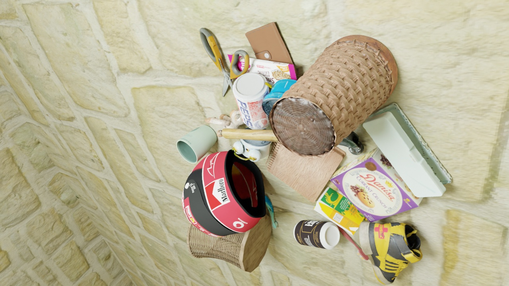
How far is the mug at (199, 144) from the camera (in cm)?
110.4
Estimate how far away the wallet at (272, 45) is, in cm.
79.1
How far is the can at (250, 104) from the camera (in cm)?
84.2
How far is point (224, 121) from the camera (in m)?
0.931
